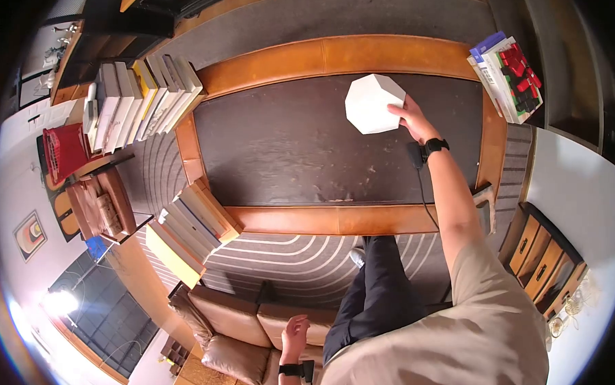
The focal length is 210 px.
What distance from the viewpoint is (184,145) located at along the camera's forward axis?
800 mm

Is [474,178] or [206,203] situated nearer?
[474,178]

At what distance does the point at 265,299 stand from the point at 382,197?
4.977 feet

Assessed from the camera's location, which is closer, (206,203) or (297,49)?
(297,49)

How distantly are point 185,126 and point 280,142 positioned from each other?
1.427 feet

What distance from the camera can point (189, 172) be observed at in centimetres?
85.4

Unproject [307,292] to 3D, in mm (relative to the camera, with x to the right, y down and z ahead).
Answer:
(-5, 842, 1626)

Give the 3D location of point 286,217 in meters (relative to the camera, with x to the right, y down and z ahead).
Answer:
(-0.084, 0.100, 0.848)

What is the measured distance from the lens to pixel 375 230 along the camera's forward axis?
808 mm

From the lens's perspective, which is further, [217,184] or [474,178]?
[217,184]

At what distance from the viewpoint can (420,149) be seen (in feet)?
1.482

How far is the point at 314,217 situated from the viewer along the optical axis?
0.811 meters

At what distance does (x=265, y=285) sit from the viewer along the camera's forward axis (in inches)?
67.30

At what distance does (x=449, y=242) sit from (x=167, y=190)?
194.6 centimetres

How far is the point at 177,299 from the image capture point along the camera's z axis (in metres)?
1.354

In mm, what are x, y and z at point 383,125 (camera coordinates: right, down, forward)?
(195, -172, 494)

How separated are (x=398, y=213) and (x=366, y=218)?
127 millimetres

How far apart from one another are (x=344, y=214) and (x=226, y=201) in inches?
19.90

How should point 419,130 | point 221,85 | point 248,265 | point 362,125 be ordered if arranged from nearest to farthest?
1. point 419,130
2. point 362,125
3. point 221,85
4. point 248,265

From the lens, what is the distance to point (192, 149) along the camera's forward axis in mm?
802

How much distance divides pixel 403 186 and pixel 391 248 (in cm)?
25.1

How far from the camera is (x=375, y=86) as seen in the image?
0.445 metres

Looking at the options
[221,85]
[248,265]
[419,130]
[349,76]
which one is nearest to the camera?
[419,130]
